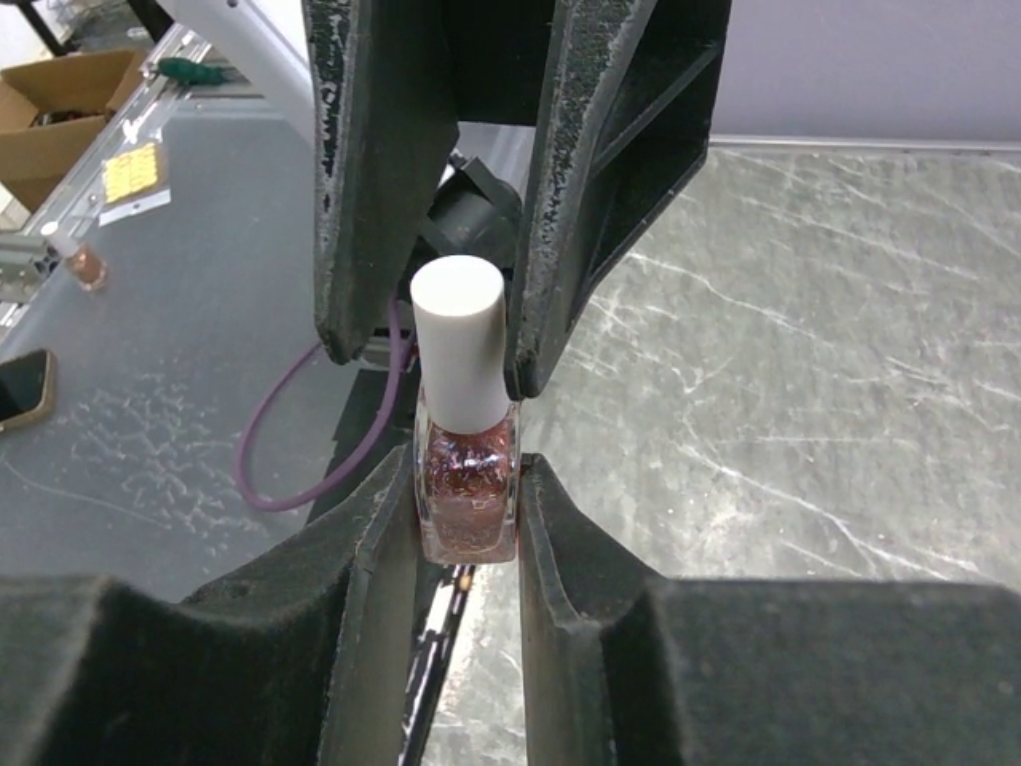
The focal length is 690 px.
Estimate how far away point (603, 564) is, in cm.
8.6
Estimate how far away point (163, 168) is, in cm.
76.2
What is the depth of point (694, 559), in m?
0.433
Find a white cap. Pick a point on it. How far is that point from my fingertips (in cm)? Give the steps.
Where the fingertips would meet: pixel (470, 467), depth ≈ 14.9 cm
White cap: pixel (458, 283), depth ≈ 11.4 cm
Forward = object depth - fingertip depth = 11.4 - 14.9 = -3.5 cm
Right of the fingertips ≈ -0.1 cm
Down from the fingertips ≈ -3.5 cm
Total distance = √(forward² + right² + down²) = √((-3.5)² + (-0.1)² + (-3.5)²) = 5.0 cm
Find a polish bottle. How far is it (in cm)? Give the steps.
Location: (468, 414)
Edge pixels: (416, 411), (517, 408)
Apparent size = √((517 - 416)² + (411 - 408)²) = 101 px
Actual size ≈ 1.9 cm
Depth = focal length · actual size / apparent size = 690 · 1.9 / 101 = 13.0 cm
